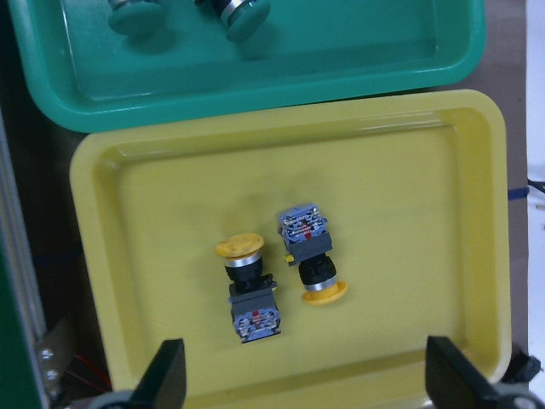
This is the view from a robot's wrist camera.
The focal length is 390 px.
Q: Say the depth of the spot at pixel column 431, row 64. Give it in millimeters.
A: 324 millimeters
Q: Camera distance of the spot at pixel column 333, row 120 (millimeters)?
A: 312 millimeters
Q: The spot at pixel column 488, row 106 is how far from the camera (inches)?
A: 12.7 inches
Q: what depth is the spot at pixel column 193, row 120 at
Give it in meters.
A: 0.289 meters
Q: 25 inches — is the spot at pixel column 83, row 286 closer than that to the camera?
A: yep
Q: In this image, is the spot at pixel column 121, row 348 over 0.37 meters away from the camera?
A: nope
